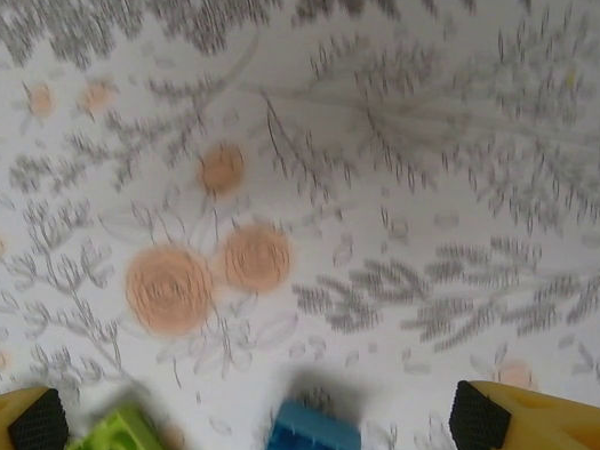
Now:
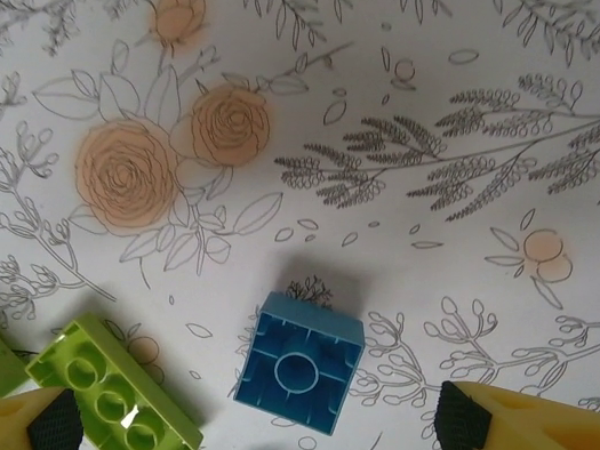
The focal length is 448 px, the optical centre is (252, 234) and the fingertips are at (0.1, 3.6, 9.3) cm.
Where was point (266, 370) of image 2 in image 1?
out of view
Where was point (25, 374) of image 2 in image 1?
out of view
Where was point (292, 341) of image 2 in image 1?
[300, 447]
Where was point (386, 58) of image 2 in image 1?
[385, 217]
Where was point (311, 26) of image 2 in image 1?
[326, 188]
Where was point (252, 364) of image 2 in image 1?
out of view
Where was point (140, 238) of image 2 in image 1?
[175, 343]
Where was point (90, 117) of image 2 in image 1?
[143, 241]
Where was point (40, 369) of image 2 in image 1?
out of view
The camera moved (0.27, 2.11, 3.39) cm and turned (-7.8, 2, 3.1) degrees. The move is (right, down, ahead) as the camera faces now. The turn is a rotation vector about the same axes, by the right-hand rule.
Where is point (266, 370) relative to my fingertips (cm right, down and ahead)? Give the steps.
In image 1: out of view, so can't triangulate
Depth ≈ 14.7 cm
Right of the camera = (x − centre x) × depth ÷ focal length = (266 − 252) × 14.7 ÷ 448 = 0.5 cm
Down from the camera = (y − centre y) × depth ÷ focal length = (370 − 234) × 14.7 ÷ 448 = 4.5 cm
From the fingertips = (right, down, depth) − fingertips = (0.5, 4.5, 14.7) − (0.1, 3.6, 9.3) = (0.4, 0.9, 5.4) cm
Between the fingers? no
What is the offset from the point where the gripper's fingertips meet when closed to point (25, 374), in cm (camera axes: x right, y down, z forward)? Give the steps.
In image 1: out of view, so can't triangulate
Depth ≈ 17.3 cm
Right of the camera = (x − centre x) × depth ÷ focal length = (25 − 252) × 17.3 ÷ 448 = -8.8 cm
Down from the camera = (y − centre y) × depth ÷ focal length = (374 − 234) × 17.3 ÷ 448 = 5.4 cm
From the fingertips = (right, down, depth) − fingertips = (-8.8, 5.4, 17.3) − (0.1, 3.6, 9.3) = (-8.9, 1.8, 8.0) cm
Between the fingers? no
